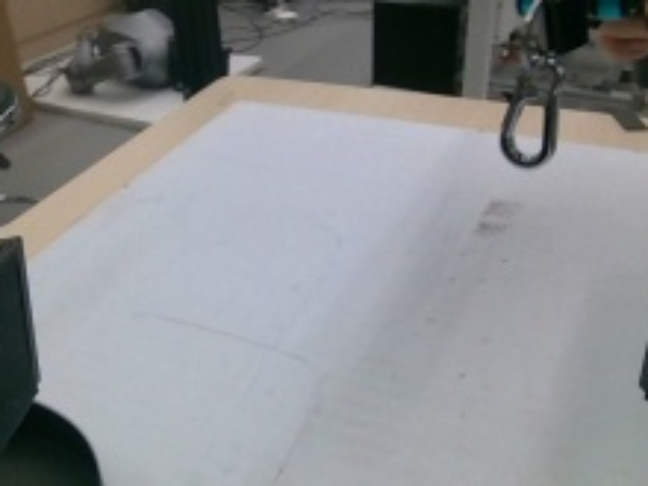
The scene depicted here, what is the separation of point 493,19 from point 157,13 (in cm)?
121.7

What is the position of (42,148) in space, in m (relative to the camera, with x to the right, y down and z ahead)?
(-0.968, -0.324, 2.116)

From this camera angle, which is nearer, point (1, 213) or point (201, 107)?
point (201, 107)

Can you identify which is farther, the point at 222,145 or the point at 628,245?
the point at 222,145

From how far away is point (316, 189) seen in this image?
0.514 m

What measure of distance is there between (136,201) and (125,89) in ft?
6.855

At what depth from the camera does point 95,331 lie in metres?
0.381

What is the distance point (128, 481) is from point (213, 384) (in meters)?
0.068

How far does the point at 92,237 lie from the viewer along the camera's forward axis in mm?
466

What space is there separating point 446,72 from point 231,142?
1780 mm

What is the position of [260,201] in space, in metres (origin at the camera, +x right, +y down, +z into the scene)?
(-0.051, -0.033, 0.502)

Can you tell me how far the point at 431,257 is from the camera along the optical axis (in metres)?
0.436

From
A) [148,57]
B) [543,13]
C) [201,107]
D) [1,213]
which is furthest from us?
[148,57]

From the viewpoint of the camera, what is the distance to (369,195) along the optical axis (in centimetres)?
50.6

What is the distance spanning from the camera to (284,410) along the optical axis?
0.330m

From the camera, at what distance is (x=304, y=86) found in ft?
2.480

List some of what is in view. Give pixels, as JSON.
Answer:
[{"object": "small metal clip", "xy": [528, 122]}]

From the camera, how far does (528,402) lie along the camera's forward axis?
33.2 centimetres
